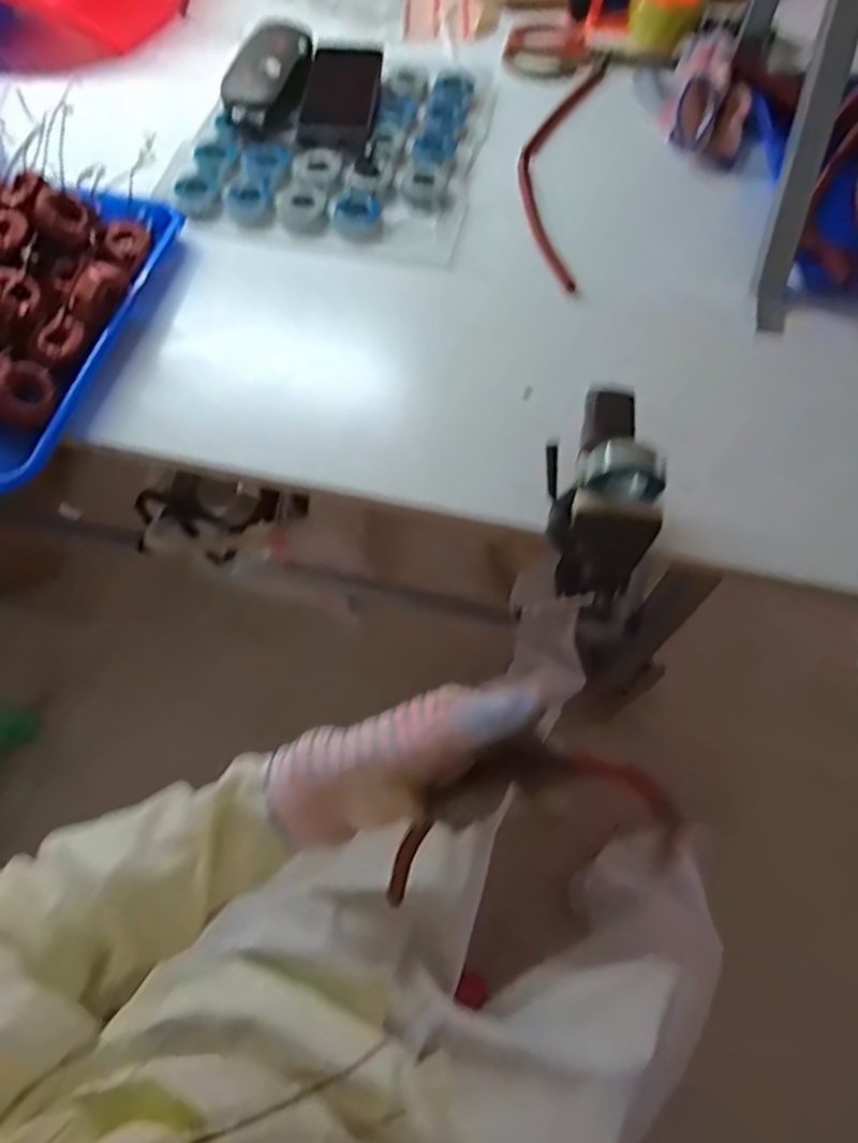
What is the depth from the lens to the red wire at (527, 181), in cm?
67.7
